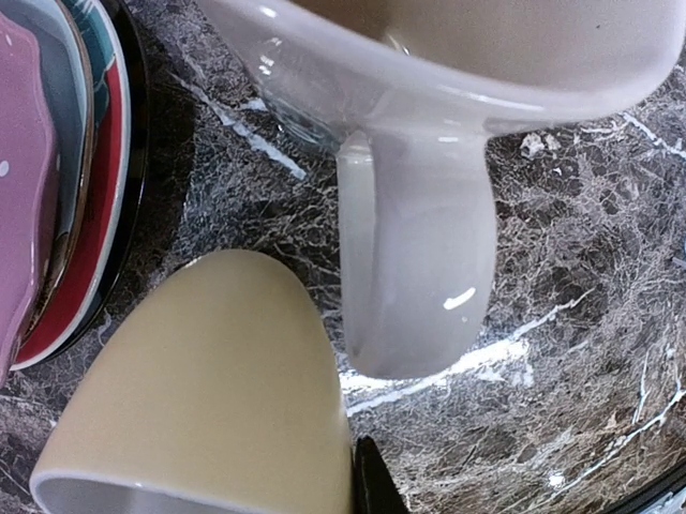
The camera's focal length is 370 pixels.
### Would you say the spot at (x=32, y=216) or the spot at (x=562, y=290) is farther from the camera?
the spot at (x=562, y=290)

### Next: the spot at (x=133, y=260) or the spot at (x=598, y=331), which is closer to the camera?
the spot at (x=133, y=260)

### Can you tell how far the spot at (x=575, y=490) is from the camera?
22.0cm

### how far the spot at (x=506, y=376) from the spot at (x=133, y=260)
21.3cm

### depth of the spot at (x=506, y=376)
19.2cm

### What's the range from the camera to the spot at (x=393, y=21)?
15.0cm

